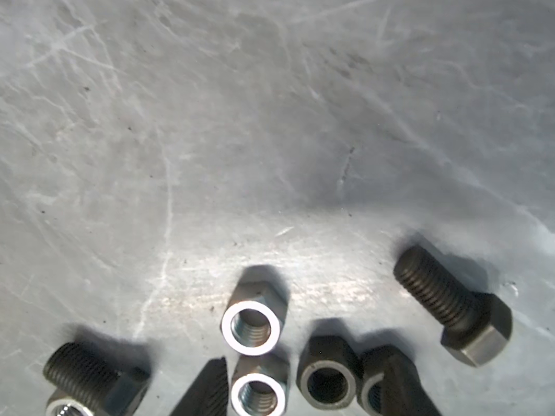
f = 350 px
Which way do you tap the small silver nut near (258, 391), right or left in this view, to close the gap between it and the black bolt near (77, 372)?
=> left
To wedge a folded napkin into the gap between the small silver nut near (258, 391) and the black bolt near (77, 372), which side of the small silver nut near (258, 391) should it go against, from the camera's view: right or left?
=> left
